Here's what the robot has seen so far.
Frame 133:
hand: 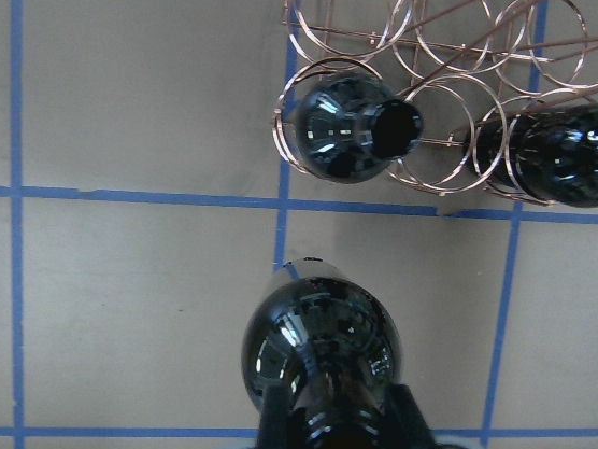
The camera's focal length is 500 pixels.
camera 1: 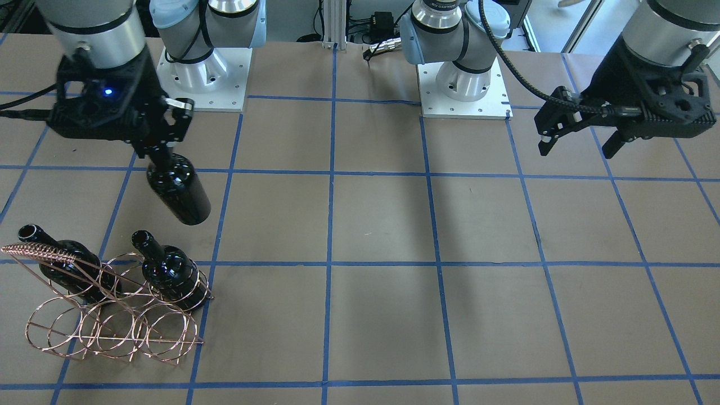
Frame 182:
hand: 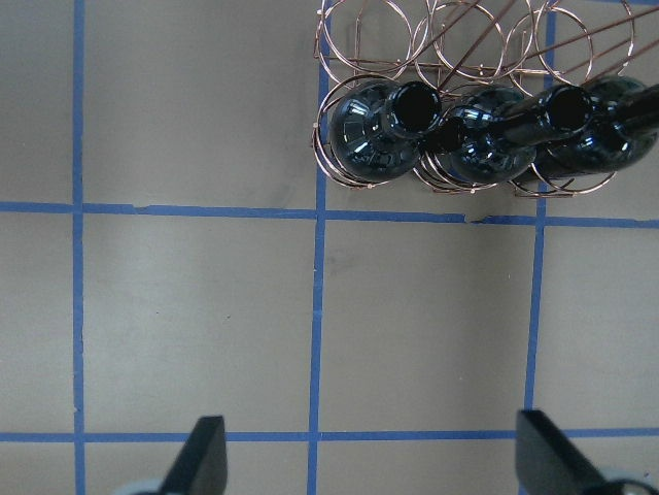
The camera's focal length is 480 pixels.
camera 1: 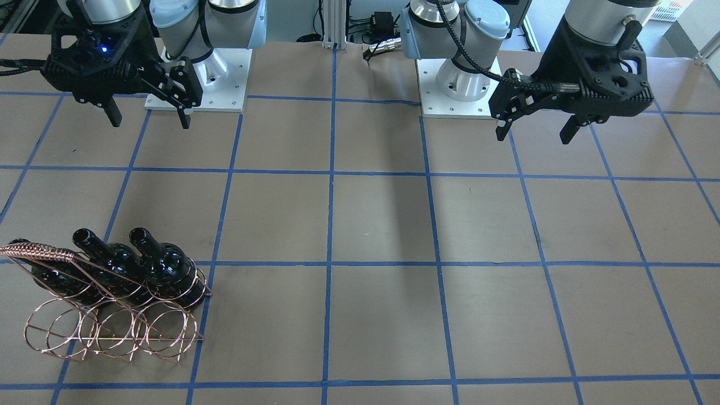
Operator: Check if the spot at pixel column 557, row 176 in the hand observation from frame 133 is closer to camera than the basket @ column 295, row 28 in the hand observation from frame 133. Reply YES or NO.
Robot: YES
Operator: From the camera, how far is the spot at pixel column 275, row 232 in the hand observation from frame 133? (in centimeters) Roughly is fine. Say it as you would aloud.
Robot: forty-eight centimetres
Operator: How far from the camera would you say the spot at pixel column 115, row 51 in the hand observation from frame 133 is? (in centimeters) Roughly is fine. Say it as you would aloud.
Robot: forty-five centimetres
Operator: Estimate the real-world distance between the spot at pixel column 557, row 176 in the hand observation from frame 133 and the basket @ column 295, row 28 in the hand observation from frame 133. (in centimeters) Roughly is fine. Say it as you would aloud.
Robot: twenty-six centimetres
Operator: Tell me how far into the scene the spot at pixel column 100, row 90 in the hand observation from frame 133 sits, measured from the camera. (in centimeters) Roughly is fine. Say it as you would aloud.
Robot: forty-five centimetres
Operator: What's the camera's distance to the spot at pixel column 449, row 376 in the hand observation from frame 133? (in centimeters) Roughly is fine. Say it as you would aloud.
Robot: fifty-two centimetres
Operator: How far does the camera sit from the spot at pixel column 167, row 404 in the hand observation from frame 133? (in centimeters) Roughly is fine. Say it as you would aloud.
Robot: fifty centimetres
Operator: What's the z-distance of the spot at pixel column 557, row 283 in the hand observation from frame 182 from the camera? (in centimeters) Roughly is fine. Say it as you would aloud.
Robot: fifty-two centimetres
